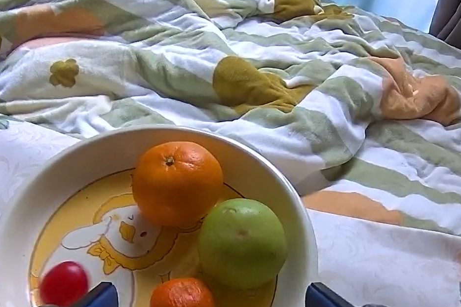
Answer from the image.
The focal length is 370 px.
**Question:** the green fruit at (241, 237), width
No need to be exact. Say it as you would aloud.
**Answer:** five centimetres

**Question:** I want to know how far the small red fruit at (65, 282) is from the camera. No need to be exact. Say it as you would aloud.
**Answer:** nineteen centimetres

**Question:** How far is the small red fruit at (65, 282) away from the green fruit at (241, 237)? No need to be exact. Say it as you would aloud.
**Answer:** ten centimetres

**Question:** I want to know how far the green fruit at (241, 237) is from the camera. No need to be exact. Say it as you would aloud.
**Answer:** nineteen centimetres

